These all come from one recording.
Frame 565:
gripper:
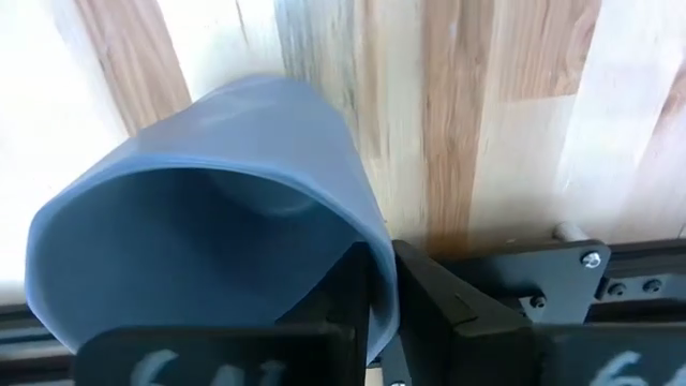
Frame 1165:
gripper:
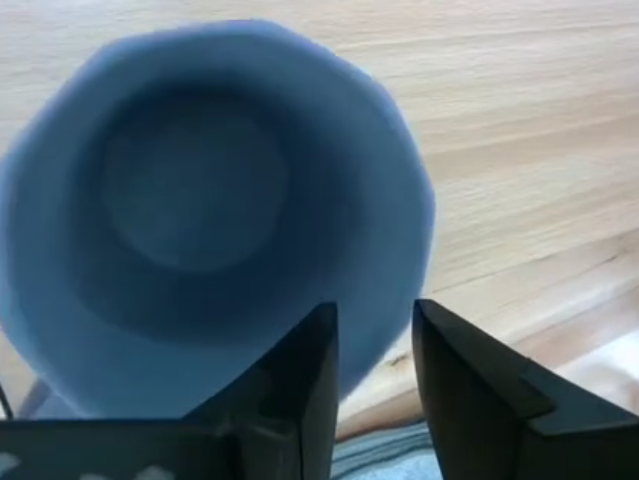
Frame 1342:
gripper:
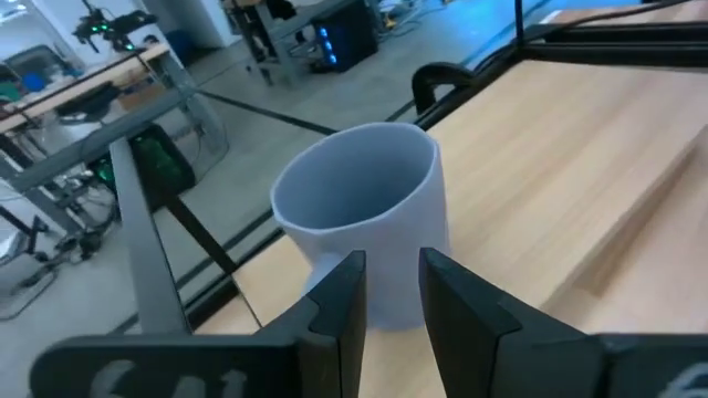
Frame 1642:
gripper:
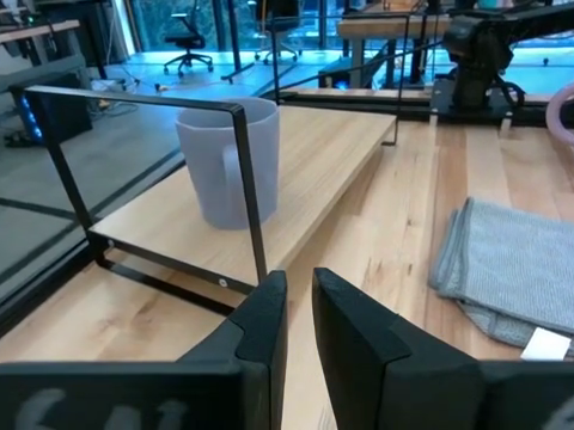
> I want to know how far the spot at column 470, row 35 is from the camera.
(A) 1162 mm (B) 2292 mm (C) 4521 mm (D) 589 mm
D
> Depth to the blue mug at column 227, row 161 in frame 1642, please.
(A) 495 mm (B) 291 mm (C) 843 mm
B
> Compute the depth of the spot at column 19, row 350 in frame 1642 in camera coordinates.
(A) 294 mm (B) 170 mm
A
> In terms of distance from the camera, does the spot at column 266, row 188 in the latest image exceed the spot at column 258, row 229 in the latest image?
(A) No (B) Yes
B
